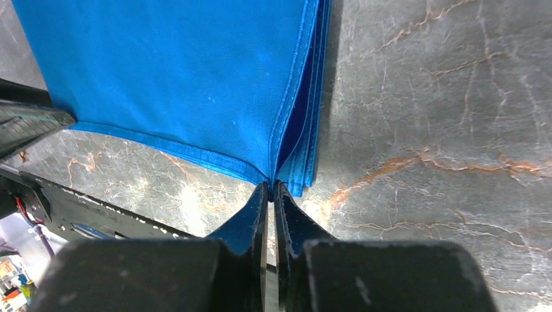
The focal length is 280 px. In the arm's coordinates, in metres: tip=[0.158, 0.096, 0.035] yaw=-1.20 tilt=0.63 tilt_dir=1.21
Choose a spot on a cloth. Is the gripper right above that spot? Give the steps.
Cloth: at (187, 77)
Spot straight below the gripper: (291, 168)
Gap right in the picture ≈ -0.077 m
Gap up in the picture ≈ 0.046 m
Picture right, in the arm's axes = (cos(yaw), sin(yaw)) = (cos(-1.20), sin(-1.20)) = (0.362, -0.932)
Picture up, in the arm's axes = (-sin(yaw), cos(yaw)) = (0.932, 0.362)
Move = gap right * picture right + gap up * picture up = -0.077 * (0.362, -0.932) + 0.046 * (0.932, 0.362) = (0.015, 0.088) m
Goal = tip + move = (0.158, 0.096) + (0.015, 0.088) = (0.173, 0.184) m
Distance to move = sqrt(0.015^2 + 0.088^2) = 0.089 m
Lined up (within 0.02 m)? 0.089 >= 0.02, so no
